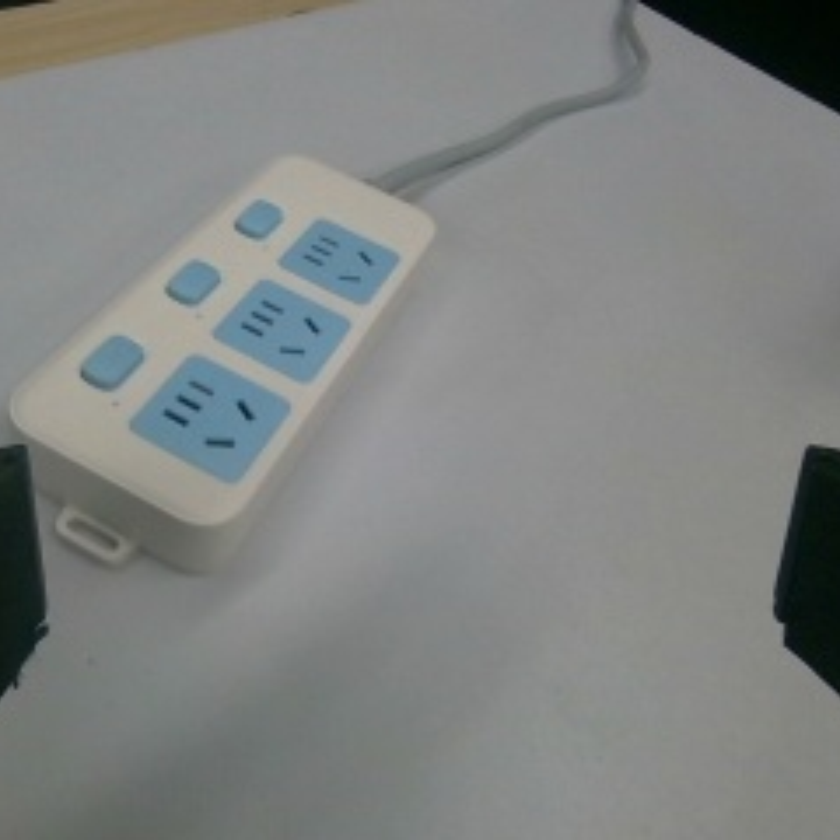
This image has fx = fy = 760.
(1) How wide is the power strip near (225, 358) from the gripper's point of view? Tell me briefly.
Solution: The power strip near (225, 358) is roughly 7.2 centimeters across.
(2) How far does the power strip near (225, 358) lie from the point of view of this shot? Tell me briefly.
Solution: The distance from the camera to the power strip near (225, 358) is 22.6 centimeters.
